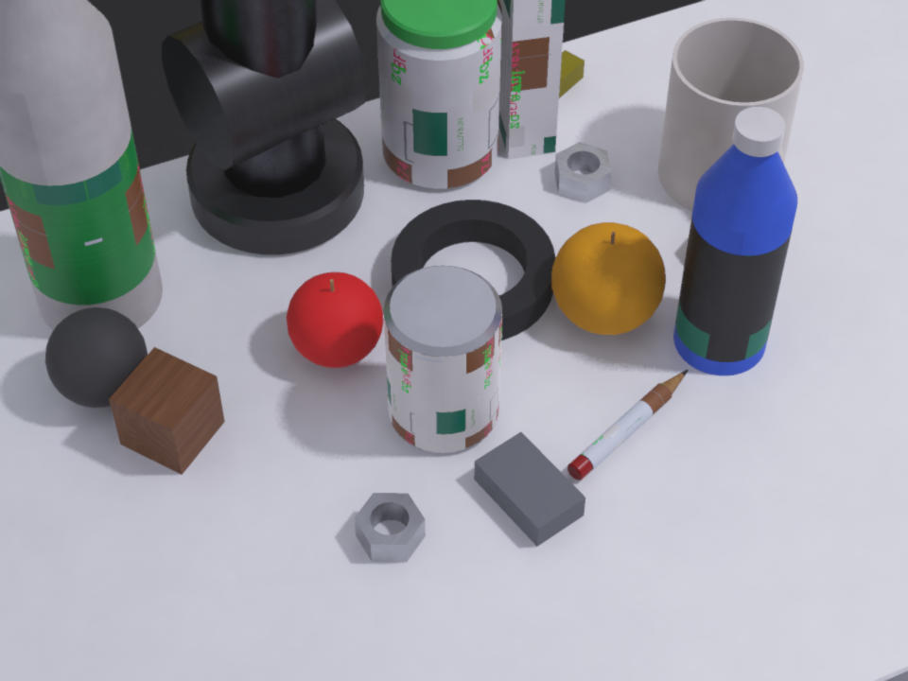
I want to know how far the bottle at <737, 250> is from the camera. Answer: 1082 mm
Pick the farther one: the nut at <584, 162> or the ball at <93, 355>. Answer: The nut
What's the depth to the mug at <727, 75>? Answer: 1283 mm
What's the camera's distance to the point at <553, 8>? Answer: 1205 mm
